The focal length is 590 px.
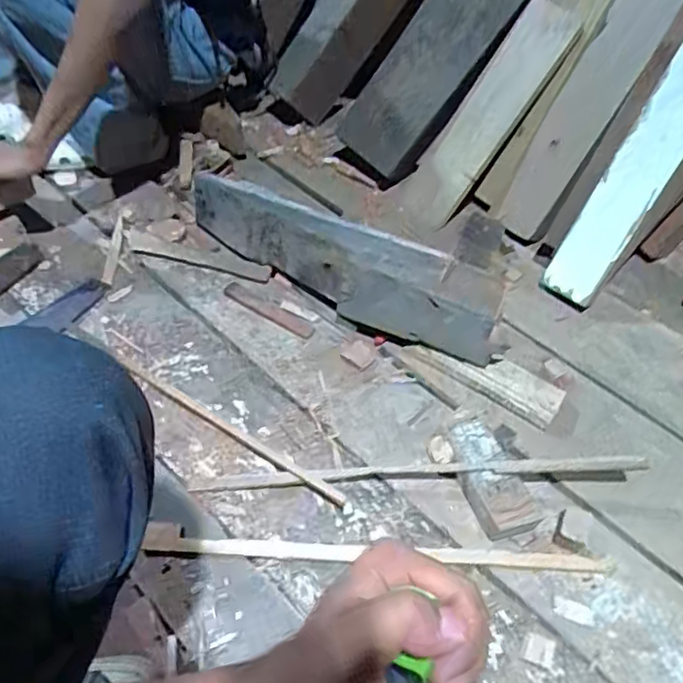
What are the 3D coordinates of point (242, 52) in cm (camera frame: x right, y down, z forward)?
(-18.1, -53.1, 109.1)

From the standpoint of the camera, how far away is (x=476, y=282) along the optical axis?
2.707 feet

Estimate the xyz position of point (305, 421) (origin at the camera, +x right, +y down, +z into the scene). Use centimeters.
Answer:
(-4.7, 10.5, 78.0)

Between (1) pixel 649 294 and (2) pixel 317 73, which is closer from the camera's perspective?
(1) pixel 649 294

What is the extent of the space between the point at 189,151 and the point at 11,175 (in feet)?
1.206

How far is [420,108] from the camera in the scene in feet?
3.359

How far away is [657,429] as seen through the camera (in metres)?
0.806

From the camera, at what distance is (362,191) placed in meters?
1.090

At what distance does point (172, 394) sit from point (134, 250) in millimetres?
286

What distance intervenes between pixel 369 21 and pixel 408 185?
32.9 centimetres

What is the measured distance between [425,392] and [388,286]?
6.14 inches

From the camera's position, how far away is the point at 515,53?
3.113 ft

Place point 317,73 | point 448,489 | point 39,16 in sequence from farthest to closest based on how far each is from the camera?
point 317,73, point 39,16, point 448,489

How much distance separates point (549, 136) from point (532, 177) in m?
0.066

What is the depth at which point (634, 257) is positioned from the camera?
102.1 cm

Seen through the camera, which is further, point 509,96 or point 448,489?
point 509,96

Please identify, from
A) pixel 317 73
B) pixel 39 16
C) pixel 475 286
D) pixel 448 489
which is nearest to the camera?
pixel 448 489

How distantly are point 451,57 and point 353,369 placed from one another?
548 millimetres

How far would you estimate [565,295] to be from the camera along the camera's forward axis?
93.6 centimetres

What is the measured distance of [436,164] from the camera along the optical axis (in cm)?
105.4

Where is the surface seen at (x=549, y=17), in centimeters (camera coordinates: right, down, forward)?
(31.9, -49.7, 91.2)

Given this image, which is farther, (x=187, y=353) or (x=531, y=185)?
(x=531, y=185)

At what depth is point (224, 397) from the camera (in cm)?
79.5
